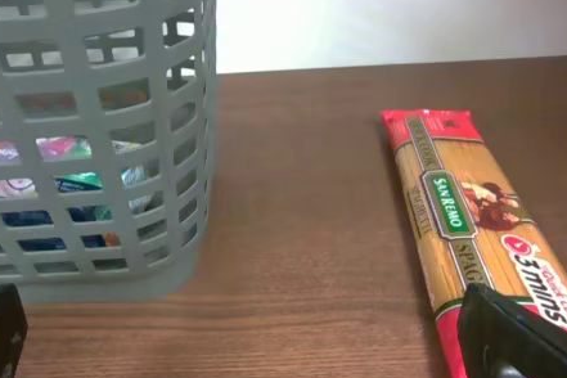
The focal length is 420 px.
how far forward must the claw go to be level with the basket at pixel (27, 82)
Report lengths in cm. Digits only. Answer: 9.6
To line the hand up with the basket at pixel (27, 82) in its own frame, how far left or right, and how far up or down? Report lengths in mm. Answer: left by 91; up by 26
